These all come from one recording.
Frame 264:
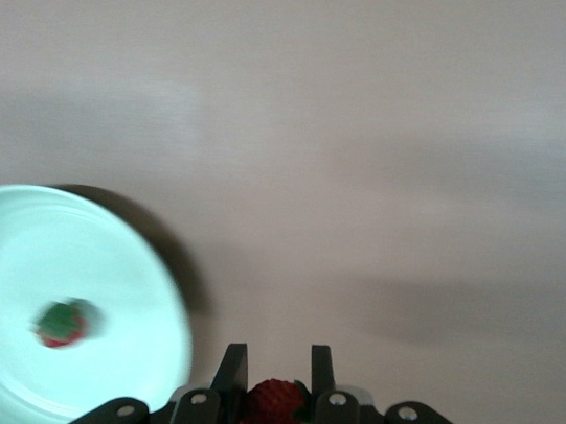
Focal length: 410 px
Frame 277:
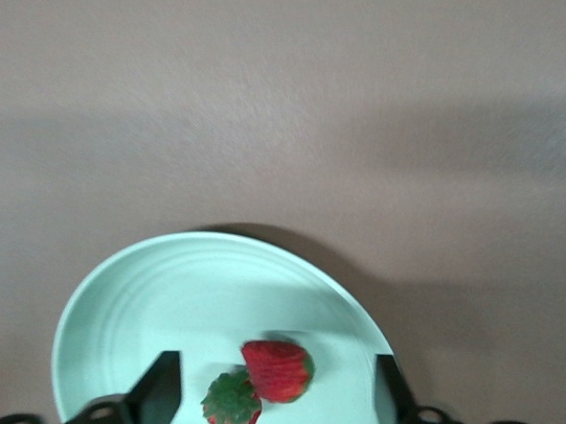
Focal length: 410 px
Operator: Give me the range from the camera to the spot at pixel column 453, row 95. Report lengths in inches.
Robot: 7.2
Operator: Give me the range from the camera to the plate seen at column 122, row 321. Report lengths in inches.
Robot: 9.4
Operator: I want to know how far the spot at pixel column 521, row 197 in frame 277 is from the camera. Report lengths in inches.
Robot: 7.2
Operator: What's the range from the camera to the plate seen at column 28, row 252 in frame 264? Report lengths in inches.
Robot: 11.6
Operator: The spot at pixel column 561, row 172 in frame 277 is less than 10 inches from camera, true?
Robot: yes
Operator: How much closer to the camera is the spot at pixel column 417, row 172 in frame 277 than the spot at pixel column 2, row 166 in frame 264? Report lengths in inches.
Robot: 3.8
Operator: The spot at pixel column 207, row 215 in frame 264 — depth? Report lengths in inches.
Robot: 10.7
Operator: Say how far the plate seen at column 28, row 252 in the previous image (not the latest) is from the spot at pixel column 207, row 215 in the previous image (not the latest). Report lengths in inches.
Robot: 5.3
